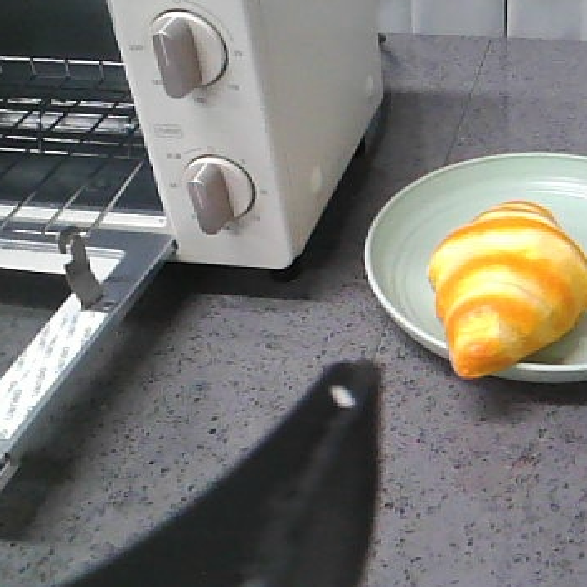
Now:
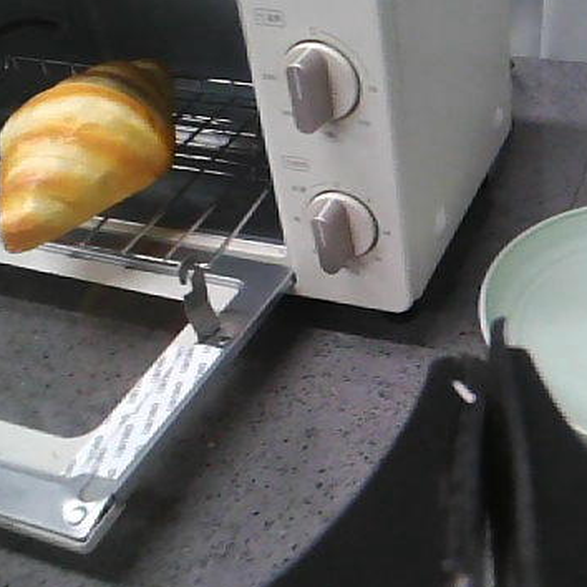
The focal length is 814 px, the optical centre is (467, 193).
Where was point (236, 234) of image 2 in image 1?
[111, 208]
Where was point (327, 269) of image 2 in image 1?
[207, 230]
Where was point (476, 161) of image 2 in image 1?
[350, 127]
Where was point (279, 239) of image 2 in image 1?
[157, 209]
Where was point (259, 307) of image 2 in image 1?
[142, 273]
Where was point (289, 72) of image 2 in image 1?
[155, 40]
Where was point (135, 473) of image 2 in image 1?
[27, 432]
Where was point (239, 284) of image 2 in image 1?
[120, 254]
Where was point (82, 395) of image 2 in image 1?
out of view
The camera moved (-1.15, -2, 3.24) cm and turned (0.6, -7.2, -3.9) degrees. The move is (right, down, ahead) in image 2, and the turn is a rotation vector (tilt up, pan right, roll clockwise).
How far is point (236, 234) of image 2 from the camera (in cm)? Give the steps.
In image 1: (111, 208)
Lens distortion: small
Without the rotation = (111, 208) rotated by (-0.6, 7.2, 3.9) degrees = (227, 196)
Shift in y = 196 - 234 = -38 px
Pixels from centre = 196 - 193 = 3 px
Depth = (focal length * move down - pixels from centre * move ahead) / shift = (814 * (-2) - 3 * 3.24) / (-38) = (-1628 - 9.72) / (-38) = -1637.72 / (-38) = 43.1 cm
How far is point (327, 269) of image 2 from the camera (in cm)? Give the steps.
In image 1: (207, 230)
Lens distortion: small
Without the rotation = (207, 230) rotated by (-0.6, 7.2, 3.9) degrees = (314, 223)
Shift in y = 223 - 269 = -46 px
Pixels from centre = 223 - 193 = 30 px
Depth = (focal length * move down - pixels from centre * move ahead) / shift = (814 * (-2) - 30 * 3.24) / (-46) = (-1628 - 97.2) / (-46) = -1725.2 / (-46) = 37.5 cm
